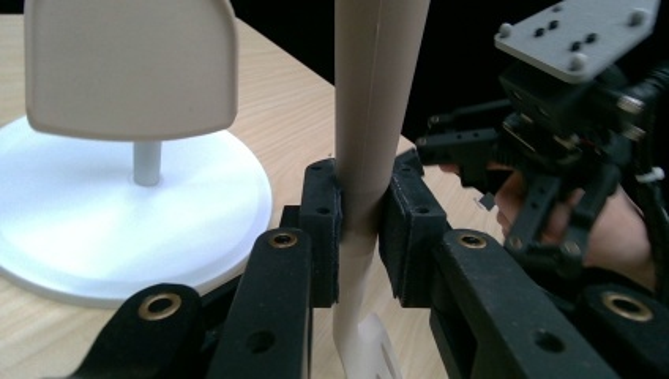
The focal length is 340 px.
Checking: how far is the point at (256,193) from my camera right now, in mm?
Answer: Close to 313 millimetres.
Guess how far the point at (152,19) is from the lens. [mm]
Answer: Approximately 163 millimetres.
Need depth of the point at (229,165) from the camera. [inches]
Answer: 12.7 inches.
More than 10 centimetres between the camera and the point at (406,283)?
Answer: no
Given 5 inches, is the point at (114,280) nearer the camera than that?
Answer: no
